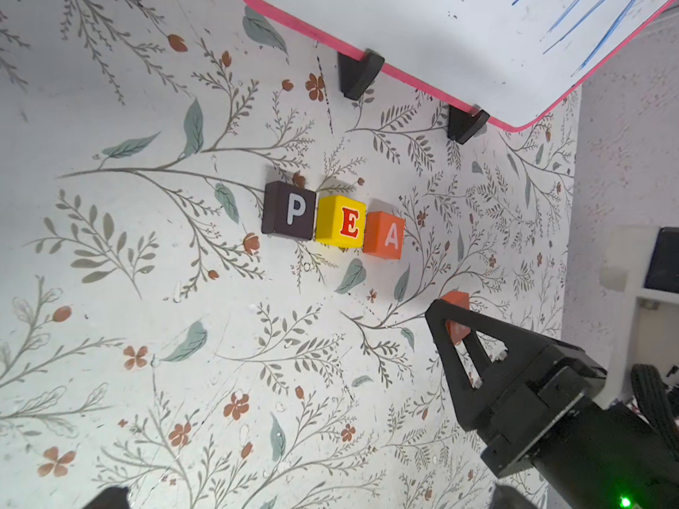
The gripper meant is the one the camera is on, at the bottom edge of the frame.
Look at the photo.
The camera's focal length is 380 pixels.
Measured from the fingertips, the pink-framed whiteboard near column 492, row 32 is 0.304 m away.
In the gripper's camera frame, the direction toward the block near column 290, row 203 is up.
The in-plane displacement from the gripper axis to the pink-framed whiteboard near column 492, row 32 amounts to 0.122 m to the right and 0.121 m up.
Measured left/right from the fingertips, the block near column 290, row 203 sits 0.017 m to the left.
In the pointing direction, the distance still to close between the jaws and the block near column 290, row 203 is 0.168 m.
